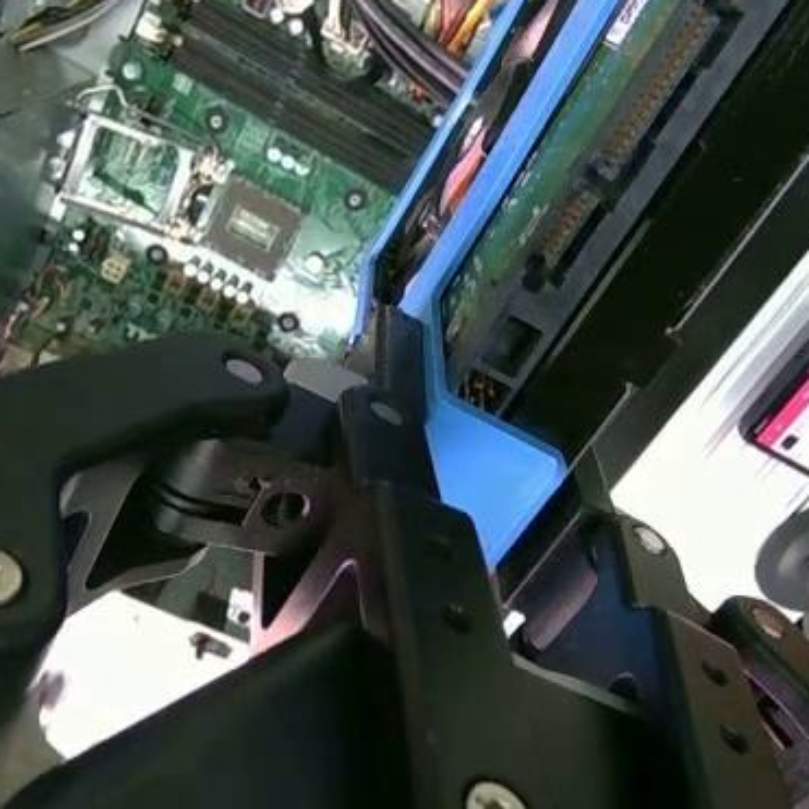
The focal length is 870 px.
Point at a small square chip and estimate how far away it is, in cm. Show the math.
Position in the image: (254, 230)
Edges: (217, 209), (288, 247)
Apparent size = √((288 - 217)² + (247 - 209)²) = 81 px
Actual size ≈ 3.9 cm
Depth = focal length · actual size / apparent size = 870 · 3.9 / 81 = 41.9 cm
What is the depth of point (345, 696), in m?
0.077
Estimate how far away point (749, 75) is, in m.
0.114
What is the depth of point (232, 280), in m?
0.445
